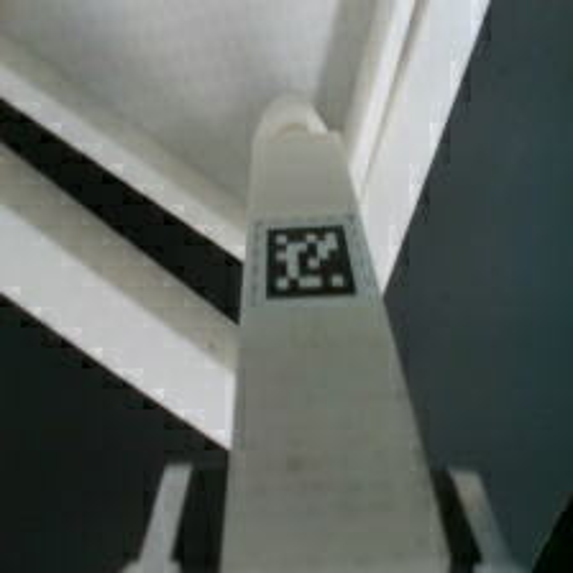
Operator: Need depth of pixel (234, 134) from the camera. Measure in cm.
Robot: approx. 18.0 cm
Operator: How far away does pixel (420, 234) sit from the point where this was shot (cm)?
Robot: approx. 19.8 cm
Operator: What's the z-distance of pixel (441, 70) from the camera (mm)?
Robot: approx. 156 mm
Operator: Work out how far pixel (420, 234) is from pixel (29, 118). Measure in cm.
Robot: approx. 17.7 cm
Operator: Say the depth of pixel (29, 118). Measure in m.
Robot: approx. 0.170 m
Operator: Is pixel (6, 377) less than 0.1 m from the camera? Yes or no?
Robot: no
